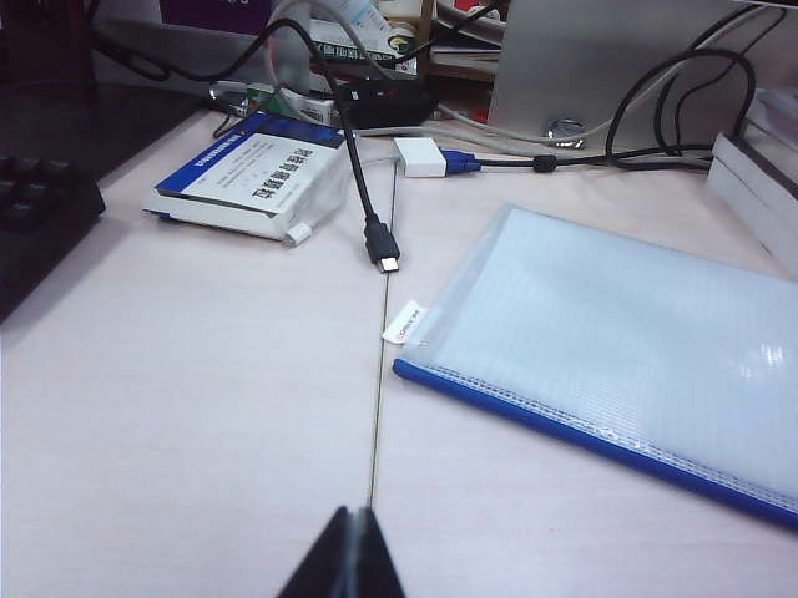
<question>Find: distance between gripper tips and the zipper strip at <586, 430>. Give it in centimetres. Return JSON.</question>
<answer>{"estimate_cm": 21.2}</answer>
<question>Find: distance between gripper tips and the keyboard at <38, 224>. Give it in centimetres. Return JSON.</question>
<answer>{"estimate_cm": 32.6}</answer>
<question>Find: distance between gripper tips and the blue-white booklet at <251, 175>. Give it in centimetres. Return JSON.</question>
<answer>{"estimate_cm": 38.0}</answer>
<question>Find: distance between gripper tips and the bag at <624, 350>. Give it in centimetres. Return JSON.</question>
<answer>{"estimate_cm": 28.7}</answer>
